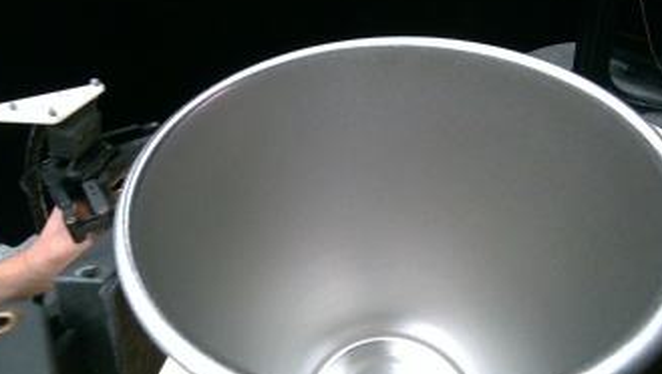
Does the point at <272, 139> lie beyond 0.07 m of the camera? Yes.
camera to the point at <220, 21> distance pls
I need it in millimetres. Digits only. 1145
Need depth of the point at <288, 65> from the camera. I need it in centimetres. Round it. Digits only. 10
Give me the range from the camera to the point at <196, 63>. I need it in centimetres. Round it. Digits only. 118
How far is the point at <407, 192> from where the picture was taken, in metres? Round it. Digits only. 0.11
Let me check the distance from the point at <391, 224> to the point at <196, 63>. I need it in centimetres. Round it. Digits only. 118
